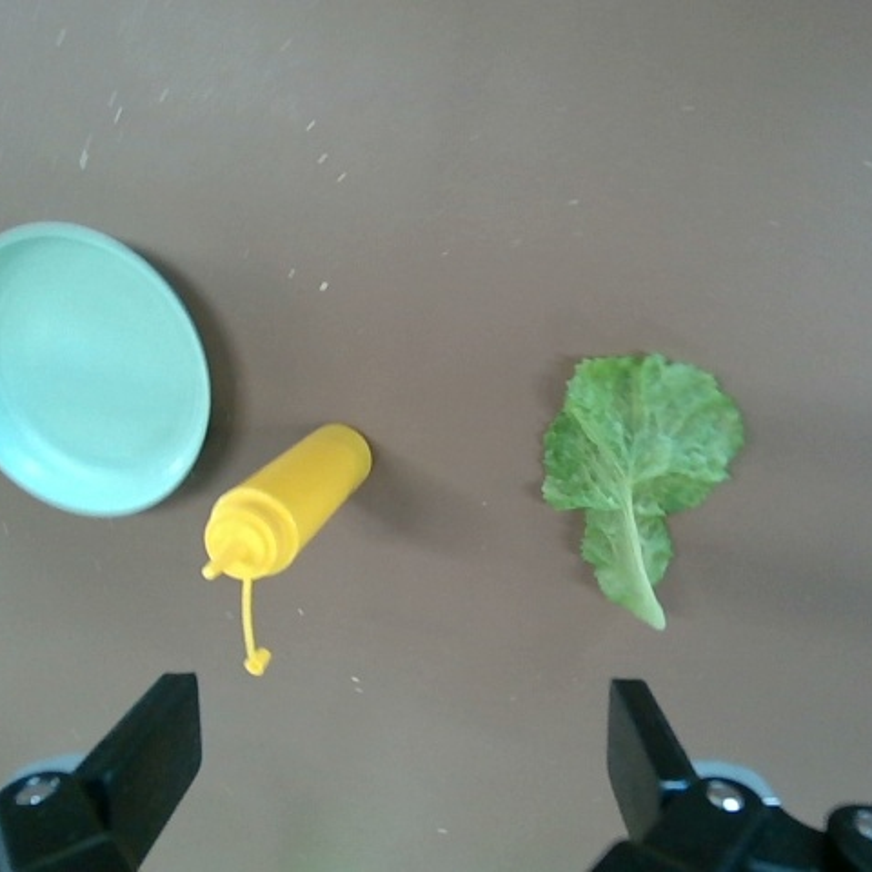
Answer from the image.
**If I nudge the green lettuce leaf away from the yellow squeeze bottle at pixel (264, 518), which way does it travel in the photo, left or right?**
Right

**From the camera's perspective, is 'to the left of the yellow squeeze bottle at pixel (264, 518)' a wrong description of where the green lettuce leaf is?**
Yes

